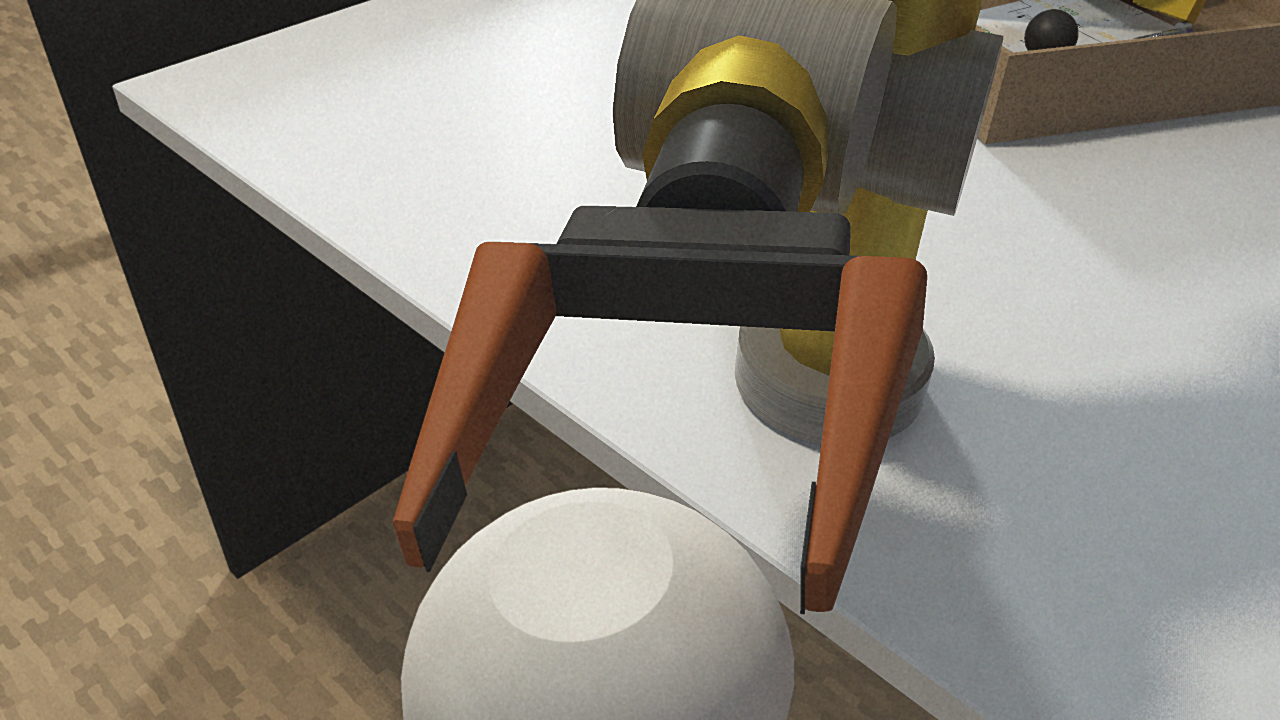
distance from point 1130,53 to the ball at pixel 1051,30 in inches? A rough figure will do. 3 in
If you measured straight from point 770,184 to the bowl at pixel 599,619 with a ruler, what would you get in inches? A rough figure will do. 7 in
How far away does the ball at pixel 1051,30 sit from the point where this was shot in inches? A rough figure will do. 35 in
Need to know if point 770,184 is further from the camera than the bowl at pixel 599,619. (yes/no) Yes
